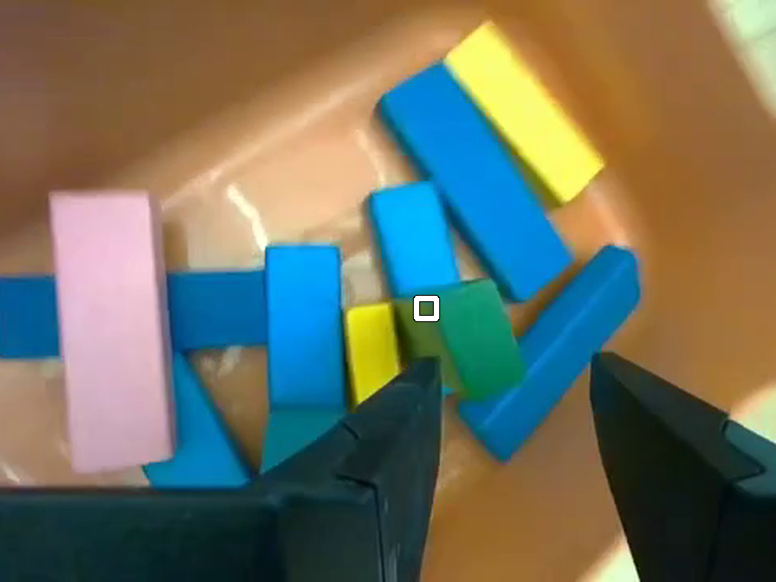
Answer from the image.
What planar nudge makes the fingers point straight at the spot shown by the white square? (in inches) Left: 0.8 inches and up: 0.2 inches.
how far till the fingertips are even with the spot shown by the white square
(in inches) ~1.2 inches.
